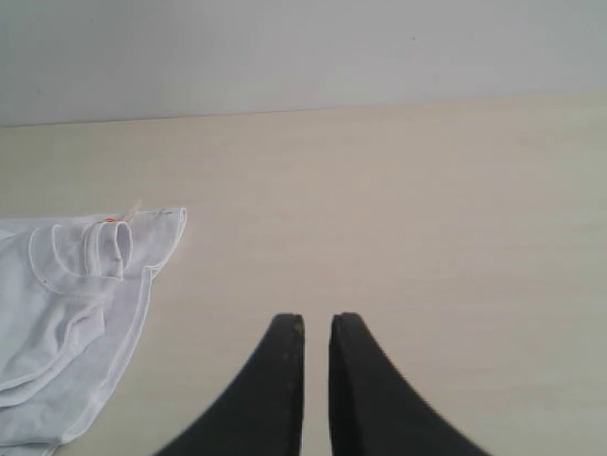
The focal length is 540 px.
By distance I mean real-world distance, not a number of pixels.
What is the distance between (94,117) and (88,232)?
1.070 feet

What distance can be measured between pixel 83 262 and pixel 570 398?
33.3 cm

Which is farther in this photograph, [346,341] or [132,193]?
[132,193]

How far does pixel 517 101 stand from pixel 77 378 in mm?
555

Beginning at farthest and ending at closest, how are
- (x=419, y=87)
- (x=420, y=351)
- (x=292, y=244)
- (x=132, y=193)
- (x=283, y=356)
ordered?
(x=419, y=87) → (x=132, y=193) → (x=292, y=244) → (x=420, y=351) → (x=283, y=356)

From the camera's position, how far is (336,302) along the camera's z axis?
1.285ft

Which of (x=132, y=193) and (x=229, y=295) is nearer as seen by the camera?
(x=229, y=295)

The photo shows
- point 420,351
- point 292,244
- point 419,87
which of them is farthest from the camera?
point 419,87

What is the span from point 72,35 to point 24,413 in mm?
454

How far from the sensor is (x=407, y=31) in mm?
600

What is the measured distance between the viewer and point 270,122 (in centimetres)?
65.0

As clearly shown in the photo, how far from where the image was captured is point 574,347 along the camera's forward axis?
34.6 centimetres

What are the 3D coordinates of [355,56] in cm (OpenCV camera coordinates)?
(6.0, -20.0, 62.3)

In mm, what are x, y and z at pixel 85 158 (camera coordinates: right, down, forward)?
(-242, -77, 605)

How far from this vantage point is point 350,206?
49.0 cm

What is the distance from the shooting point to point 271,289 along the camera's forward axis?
1.338 ft

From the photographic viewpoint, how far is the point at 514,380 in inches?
12.98

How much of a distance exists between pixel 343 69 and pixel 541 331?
392 mm

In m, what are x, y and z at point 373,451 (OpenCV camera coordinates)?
(0.009, 0.028, 0.070)

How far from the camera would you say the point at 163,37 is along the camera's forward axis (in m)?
0.620

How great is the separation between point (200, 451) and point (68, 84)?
2.250 ft

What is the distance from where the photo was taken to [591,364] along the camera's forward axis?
0.335m

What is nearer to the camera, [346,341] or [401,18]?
[346,341]
